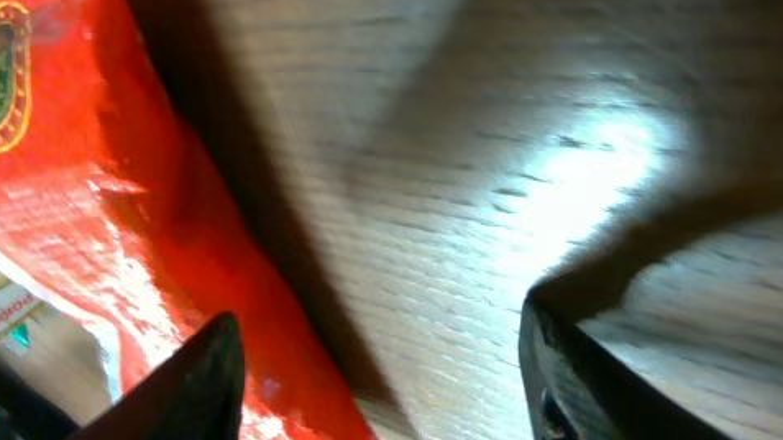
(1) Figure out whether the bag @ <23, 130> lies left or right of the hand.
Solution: left
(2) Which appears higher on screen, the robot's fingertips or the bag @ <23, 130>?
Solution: the bag @ <23, 130>
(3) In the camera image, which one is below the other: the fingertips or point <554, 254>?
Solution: the fingertips
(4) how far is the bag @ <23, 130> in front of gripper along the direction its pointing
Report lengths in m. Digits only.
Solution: 0.015
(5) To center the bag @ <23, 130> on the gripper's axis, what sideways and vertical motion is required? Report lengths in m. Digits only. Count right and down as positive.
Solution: -0.061, -0.036
